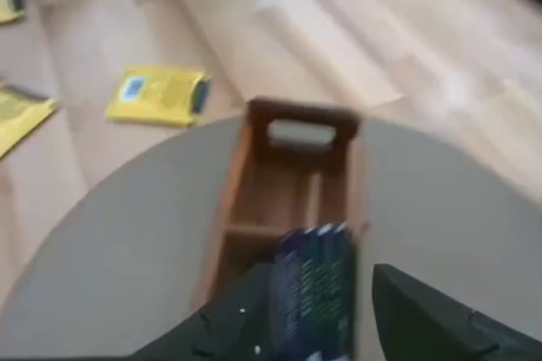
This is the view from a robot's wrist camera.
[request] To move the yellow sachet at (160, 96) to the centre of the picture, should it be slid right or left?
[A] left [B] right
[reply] B
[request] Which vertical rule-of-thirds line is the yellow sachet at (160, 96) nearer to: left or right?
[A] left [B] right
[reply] A
